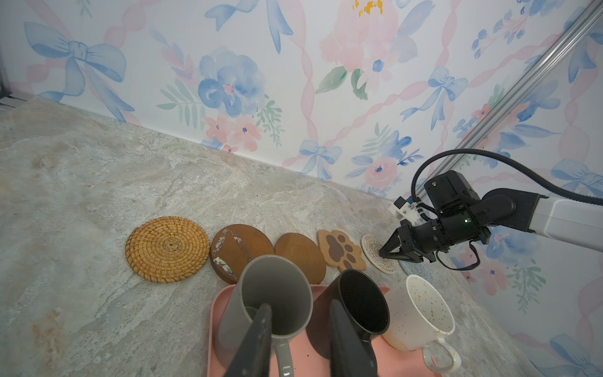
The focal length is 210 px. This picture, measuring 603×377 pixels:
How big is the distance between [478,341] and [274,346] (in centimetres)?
55.6

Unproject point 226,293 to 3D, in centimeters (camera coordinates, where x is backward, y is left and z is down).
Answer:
(-29.5, 9.8, 13.0)

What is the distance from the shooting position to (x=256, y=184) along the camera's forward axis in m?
0.52

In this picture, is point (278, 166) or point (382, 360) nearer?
point (382, 360)

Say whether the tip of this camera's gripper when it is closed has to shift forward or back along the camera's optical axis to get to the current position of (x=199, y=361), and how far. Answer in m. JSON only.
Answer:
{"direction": "forward", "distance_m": 0.146}

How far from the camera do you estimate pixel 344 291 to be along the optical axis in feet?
1.07

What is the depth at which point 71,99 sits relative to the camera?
1.443 feet

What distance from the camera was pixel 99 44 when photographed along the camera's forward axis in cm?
39.9

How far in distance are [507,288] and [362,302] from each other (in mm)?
605

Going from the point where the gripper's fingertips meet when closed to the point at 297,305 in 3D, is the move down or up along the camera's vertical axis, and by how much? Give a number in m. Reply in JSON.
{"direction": "down", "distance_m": 0.069}

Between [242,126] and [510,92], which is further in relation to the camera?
[510,92]

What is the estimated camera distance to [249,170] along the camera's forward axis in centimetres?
54.4

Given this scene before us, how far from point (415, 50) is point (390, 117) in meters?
0.16

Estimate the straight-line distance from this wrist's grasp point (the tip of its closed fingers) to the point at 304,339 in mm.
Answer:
259

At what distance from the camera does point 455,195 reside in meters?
0.41

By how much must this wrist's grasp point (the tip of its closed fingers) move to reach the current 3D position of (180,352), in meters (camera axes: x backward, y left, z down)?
(-0.144, 0.130, 0.116)

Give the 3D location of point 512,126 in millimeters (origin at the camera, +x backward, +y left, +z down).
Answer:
(-675, -690, -200)

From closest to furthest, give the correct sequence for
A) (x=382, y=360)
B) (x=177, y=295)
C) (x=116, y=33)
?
(x=177, y=295), (x=382, y=360), (x=116, y=33)

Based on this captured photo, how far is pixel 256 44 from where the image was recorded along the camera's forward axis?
0.46m

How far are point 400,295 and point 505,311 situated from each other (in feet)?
1.76

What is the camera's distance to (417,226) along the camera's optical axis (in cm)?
47.4

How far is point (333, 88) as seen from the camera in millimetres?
554

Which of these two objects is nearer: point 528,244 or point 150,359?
point 150,359

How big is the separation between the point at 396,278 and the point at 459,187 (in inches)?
9.27

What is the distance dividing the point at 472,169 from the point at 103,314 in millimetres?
1011

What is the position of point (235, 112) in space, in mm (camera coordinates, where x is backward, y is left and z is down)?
(-532, 156, -192)

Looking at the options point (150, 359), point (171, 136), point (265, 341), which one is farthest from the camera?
point (171, 136)
